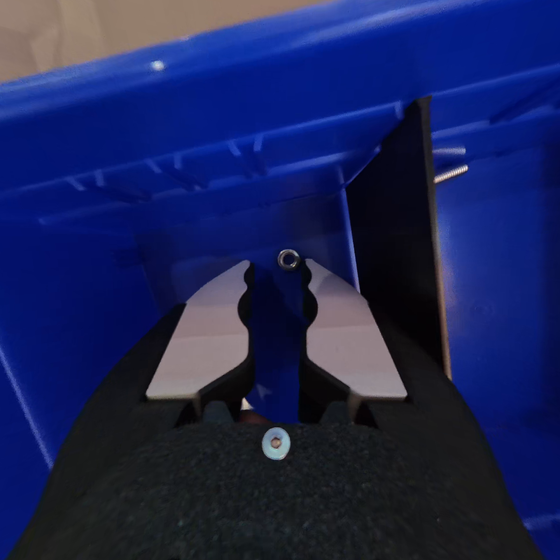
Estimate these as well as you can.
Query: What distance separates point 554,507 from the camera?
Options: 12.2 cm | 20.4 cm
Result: 12.2 cm
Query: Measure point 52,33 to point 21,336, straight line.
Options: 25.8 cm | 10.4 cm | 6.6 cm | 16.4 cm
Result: 16.4 cm
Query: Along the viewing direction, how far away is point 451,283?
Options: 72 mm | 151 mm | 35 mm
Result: 151 mm
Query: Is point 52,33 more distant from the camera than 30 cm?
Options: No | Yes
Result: No
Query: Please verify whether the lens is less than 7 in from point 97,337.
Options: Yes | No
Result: Yes
